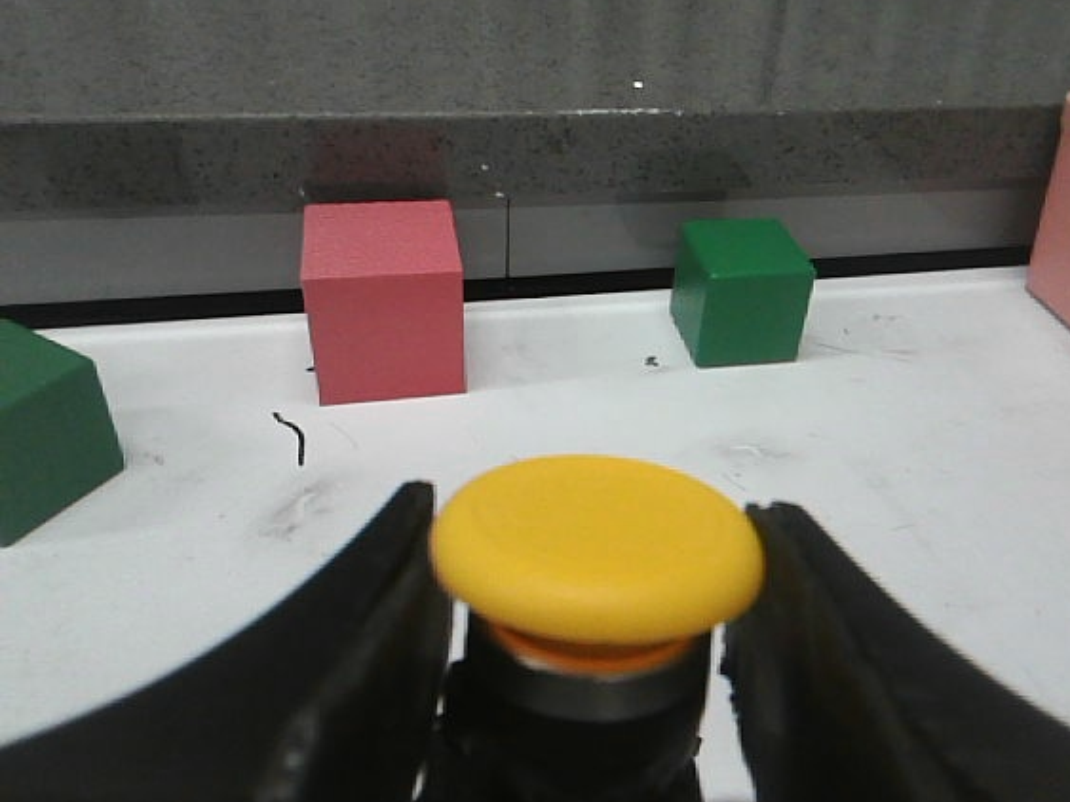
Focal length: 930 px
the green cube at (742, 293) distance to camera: 398mm.
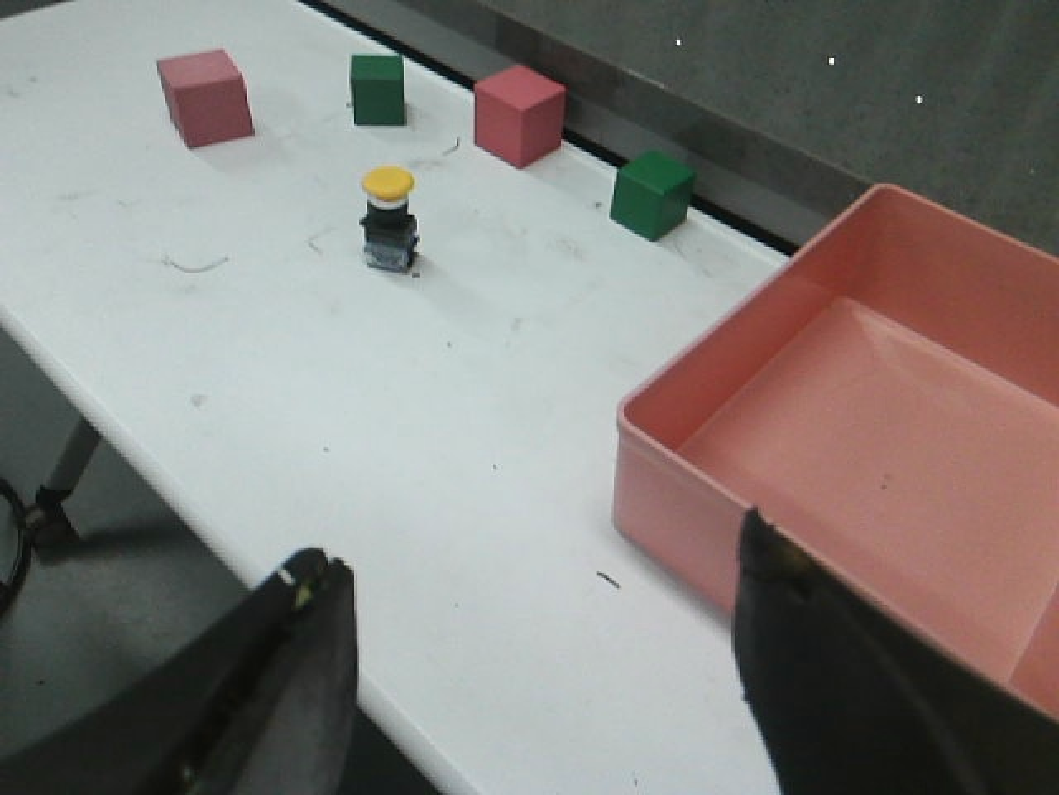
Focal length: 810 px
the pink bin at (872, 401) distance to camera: 567mm.
